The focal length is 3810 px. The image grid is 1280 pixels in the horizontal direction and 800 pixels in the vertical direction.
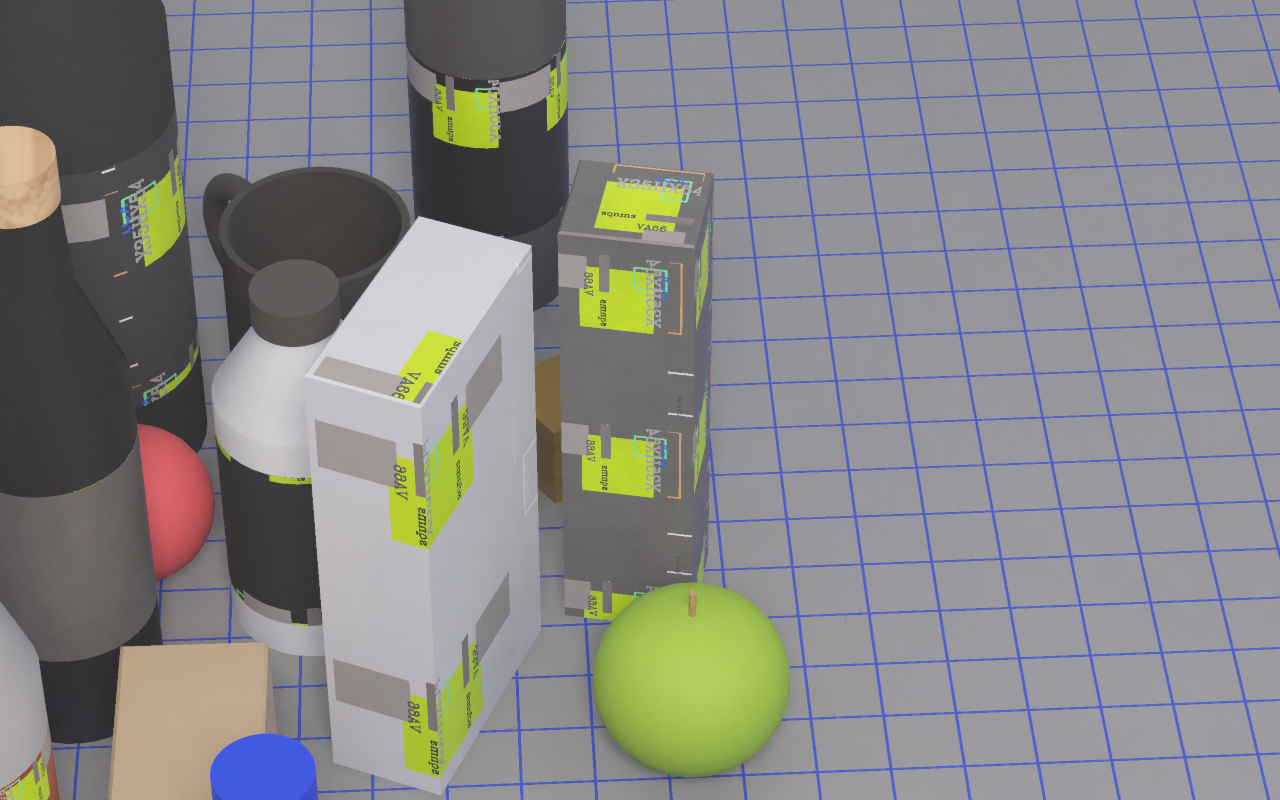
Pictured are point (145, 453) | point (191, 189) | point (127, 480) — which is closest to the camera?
point (127, 480)

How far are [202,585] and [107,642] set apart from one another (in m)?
0.088

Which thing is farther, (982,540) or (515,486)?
(982,540)

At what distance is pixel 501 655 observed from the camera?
1311mm

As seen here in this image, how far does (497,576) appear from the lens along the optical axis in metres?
1.284

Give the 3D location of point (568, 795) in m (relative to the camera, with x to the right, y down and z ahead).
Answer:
(-0.024, 0.134, 1.288)

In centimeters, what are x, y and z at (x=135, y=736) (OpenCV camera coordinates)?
(-16.2, 10.8, 122.3)

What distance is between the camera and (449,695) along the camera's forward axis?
126.8 centimetres

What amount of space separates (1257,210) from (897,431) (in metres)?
0.200

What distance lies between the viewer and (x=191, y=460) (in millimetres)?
1345

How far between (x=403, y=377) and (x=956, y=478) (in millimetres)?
297

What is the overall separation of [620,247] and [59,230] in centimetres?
18.1

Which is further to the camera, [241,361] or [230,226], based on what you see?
[230,226]

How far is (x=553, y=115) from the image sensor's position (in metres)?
1.426

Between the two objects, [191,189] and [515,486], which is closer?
[515,486]

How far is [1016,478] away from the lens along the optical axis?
1406 mm

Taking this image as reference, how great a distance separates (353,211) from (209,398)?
90 millimetres

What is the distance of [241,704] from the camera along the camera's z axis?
1.233 m

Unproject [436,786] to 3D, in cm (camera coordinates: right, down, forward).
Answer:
(-6.9, 13.0, 128.5)

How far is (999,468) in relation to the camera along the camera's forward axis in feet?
4.628

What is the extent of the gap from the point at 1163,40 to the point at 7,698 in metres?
0.681

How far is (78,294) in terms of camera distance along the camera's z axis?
121.3 centimetres

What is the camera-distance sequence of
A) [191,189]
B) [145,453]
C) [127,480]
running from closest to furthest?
[127,480], [145,453], [191,189]
